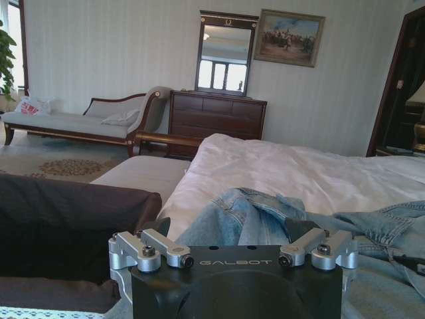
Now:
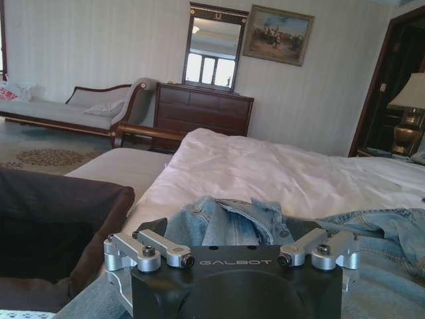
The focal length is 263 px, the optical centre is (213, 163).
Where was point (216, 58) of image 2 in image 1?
[227, 63]
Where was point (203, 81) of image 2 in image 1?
[215, 87]
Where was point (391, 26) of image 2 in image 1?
[406, 22]
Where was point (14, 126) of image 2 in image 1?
[36, 139]
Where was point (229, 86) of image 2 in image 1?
[241, 91]
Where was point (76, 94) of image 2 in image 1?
[92, 105]
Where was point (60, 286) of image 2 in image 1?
[105, 287]
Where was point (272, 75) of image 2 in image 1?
[284, 77]
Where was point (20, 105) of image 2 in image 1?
[42, 118]
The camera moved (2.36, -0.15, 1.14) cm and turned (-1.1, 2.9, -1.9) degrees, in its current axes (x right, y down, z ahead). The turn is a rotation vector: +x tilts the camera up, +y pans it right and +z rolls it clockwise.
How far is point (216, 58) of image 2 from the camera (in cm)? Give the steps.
Same point in image 1: (227, 63)
Lens distortion: small
Without the rotation = (227, 63) rotated by (1.1, -2.9, 1.9) degrees = (217, 58)
Disparity in x = 217 - 216 = 1 px, too small to triangulate
Depth ≈ 342.1 cm
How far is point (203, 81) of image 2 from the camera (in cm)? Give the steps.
Same point in image 1: (215, 87)
Lens distortion: small
Without the rotation = (215, 87) rotated by (1.1, -2.9, 1.9) degrees = (204, 81)
Disparity in x = 204 - 203 = 1 px, too small to triangulate
Depth ≈ 350.2 cm
